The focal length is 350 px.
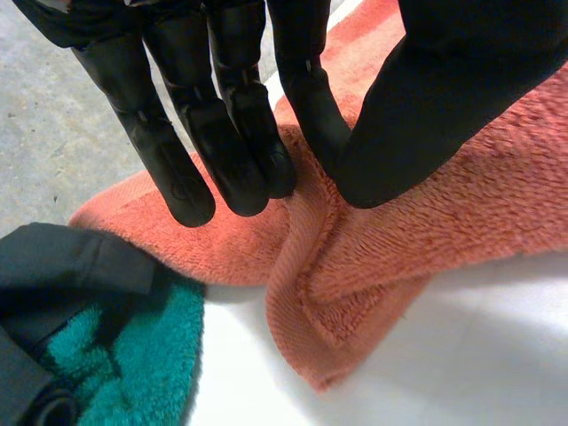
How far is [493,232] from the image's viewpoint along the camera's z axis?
4.37 inches

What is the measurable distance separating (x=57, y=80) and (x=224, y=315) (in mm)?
491

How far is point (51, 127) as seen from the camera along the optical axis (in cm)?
49.2

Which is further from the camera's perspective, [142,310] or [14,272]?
[142,310]

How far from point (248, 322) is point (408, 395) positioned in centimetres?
8.7

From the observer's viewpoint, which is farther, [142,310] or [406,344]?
[142,310]

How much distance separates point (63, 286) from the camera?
0.177 m

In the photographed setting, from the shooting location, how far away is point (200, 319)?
0.626 ft

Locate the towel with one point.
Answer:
(373, 257)

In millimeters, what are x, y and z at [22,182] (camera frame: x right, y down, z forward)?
(-365, -47, 480)

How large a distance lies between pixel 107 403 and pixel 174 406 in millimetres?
30

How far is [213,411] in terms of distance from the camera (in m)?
0.142

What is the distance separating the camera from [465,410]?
90 millimetres

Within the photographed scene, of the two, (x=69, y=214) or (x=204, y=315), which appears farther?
(x=69, y=214)

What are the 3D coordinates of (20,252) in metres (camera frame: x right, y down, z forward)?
(-0.131, 0.018, 0.171)

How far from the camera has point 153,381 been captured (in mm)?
154

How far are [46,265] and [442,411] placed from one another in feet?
0.587

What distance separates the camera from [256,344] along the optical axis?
154 millimetres

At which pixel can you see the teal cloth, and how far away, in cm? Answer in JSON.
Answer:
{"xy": [125, 356], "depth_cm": 18.9}
